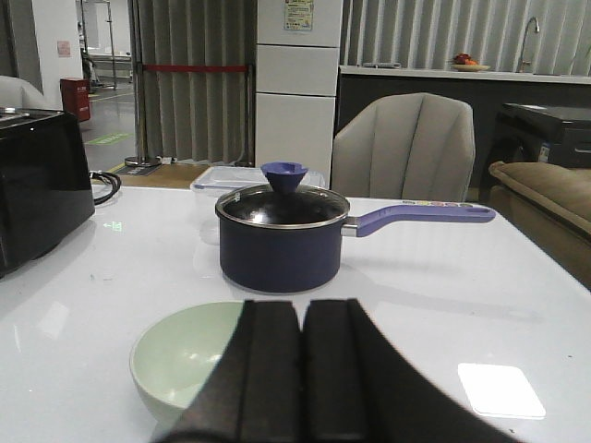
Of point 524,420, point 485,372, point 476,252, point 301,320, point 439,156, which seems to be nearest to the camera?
point 524,420

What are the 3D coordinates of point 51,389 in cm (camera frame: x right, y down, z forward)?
(-20.2, 15.0, 38.4)

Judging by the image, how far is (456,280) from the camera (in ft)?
1.985

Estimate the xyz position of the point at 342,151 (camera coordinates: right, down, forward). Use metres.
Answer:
(0.174, -0.207, 1.596)

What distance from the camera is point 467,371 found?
1.406ft

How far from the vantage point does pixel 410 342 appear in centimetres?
46.8

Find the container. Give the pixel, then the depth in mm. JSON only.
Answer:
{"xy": [232, 180], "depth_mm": 725}

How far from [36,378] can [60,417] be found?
59 millimetres

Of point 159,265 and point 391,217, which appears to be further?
point 159,265

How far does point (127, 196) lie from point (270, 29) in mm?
2603

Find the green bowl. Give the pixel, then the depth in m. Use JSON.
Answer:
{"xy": [186, 354], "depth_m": 0.415}

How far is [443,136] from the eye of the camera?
4.900 ft

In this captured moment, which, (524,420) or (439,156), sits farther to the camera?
(439,156)

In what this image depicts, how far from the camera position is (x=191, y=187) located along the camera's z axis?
70.9 centimetres

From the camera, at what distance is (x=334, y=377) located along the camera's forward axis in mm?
91

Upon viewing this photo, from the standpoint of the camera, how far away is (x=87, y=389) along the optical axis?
1.266 feet

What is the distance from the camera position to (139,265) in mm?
607

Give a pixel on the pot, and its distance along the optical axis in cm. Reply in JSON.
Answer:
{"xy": [282, 244], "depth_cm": 51.6}

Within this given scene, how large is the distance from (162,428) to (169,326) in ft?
0.265

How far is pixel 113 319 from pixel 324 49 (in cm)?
298.0
